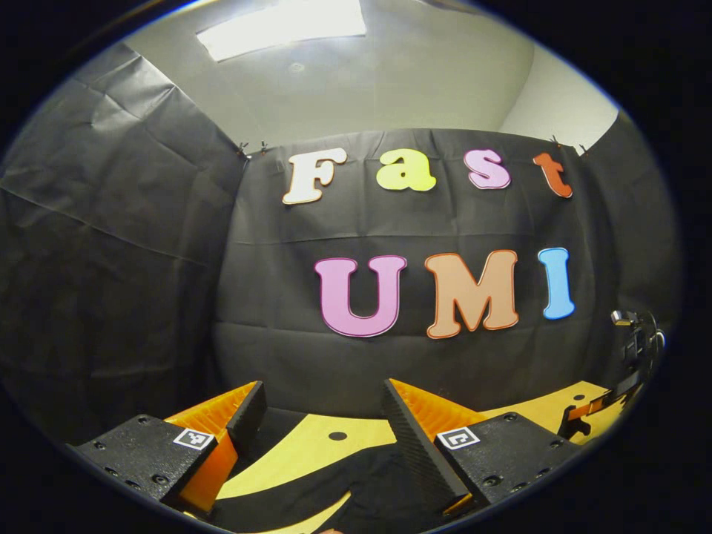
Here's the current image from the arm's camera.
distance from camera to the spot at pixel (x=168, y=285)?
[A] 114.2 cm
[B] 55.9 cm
[B]

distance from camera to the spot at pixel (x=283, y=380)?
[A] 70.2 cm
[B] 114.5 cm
[A]

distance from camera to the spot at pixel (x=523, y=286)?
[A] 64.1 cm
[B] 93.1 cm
[A]

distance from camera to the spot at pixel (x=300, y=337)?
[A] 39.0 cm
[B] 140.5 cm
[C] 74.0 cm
[C]

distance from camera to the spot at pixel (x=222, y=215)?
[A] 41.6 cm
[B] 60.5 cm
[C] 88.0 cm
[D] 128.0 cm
[C]

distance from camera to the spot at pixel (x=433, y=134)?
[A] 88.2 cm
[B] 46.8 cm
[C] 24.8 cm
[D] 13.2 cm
[A]

